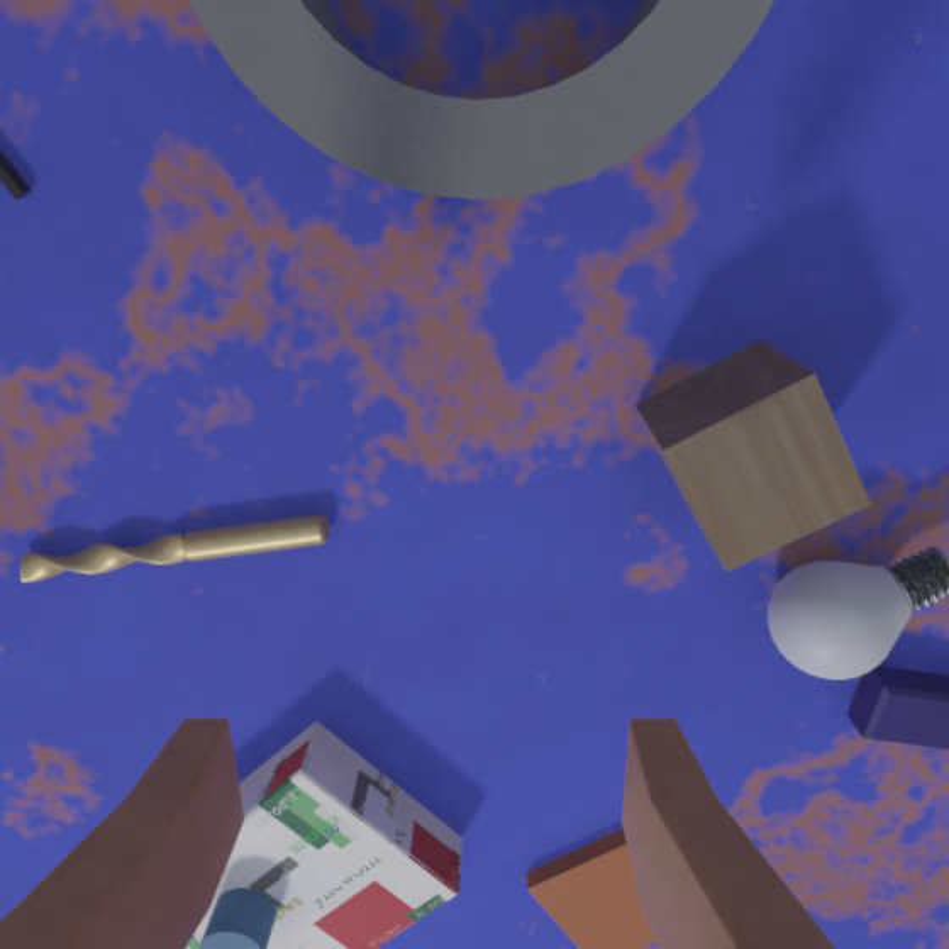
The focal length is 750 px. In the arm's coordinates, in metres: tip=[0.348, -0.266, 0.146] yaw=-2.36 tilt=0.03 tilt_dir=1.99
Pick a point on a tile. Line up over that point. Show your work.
Tile: pixel (593, 895)
Spot straight below the gripper: (456, 533)
Error right in the picture ≈ 0.046 m
Error up in the picture ≈ -0.136 m
Picture right, in the arm's axes = (cos(yaw), sin(yaw)) = (cos(-2.36), sin(-2.36)) = (-0.710, -0.704)
Picture up, in the arm's axes = (-sin(yaw), cos(yaw)) = (0.704, -0.710)
Move = error right × picture right + error up × picture up = 0.046 × (-0.710, -0.704) + (-0.136) × (0.704, -0.710) = (-0.128, 0.064) m
New position = tip + move = (0.348, -0.266) + (-0.128, 0.064) = (0.220, -0.202) m
Distance to move = √((-0.128)² + 0.064²) = 0.143 m
Already lined up (within 0.02 m)? 0.143 ≥ 0.02, so no
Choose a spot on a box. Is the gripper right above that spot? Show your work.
Box: pixel (338, 849)
Spot straight below the gripper: (456, 533)
Error right in the picture ≈ -0.038 m
Error up in the picture ≈ -0.098 m
Picture right, in the arm's axes = (cos(yaw), sin(yaw)) = (cos(-2.36), sin(-2.36)) = (-0.710, -0.704)
Picture up, in the arm's axes = (-sin(yaw), cos(yaw)) = (0.704, -0.710)
Move = error right × picture right + error up × picture up = -0.038 × (-0.710, -0.704) + (-0.098) × (0.704, -0.710) = (-0.042, 0.096) m
New position = tip + move = (0.348, -0.266) + (-0.042, 0.096) = (0.306, -0.170) m
Distance to move = √((-0.042)² + 0.096²) = 0.105 m
Lined up (within 0.02 m)? 0.105 ≥ 0.02, so no
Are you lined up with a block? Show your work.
Block: pixel (754, 453)
Spot straight below the gripper: (456, 533)
Error right in the picture ≈ 0.068 m
Error up in the picture ≈ 0.038 m
Picture right, in the arm's axes = (cos(yaw), sin(yaw)) = (cos(-2.36), sin(-2.36)) = (-0.710, -0.704)
Picture up, in the arm's axes = (-sin(yaw), cos(yaw)) = (0.704, -0.710)
Move = error right × picture right + error up × picture up = 0.068 × (-0.710, -0.704) + 0.038 × (0.704, -0.710) = (-0.022, -0.075) m
New position = tip + move = (0.348, -0.266) + (-0.022, -0.075) = (0.326, -0.341) m
Distance to move = √((-0.022)² + (-0.075)²) = 0.078 m
Lined up (within 0.02 m)? 0.078 ≥ 0.02, so no
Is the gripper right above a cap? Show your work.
Cap: pixel (239, 921)
Spot straight below the gripper: (456, 533)
Error right in the picture ≈ -0.067 m
Error up in the picture ≈ -0.116 m
Picture right, in the arm's axes = (cos(yaw), sin(yaw)) = (cos(-2.36), sin(-2.36)) = (-0.710, -0.704)
Picture up, in the arm's axes = (-sin(yaw), cos(yaw)) = (0.704, -0.710)
Move = error right × picture right + error up × picture up = -0.067 × (-0.710, -0.704) + (-0.116) × (0.704, -0.710) = (-0.034, 0.130) m
New position = tip + move = (0.348, -0.266) + (-0.034, 0.130) = (0.314, -0.136) m
Distance to move = √((-0.034)² + 0.130²) = 0.134 m
Lined up (within 0.02 m)? 0.134 ≥ 0.02, so no
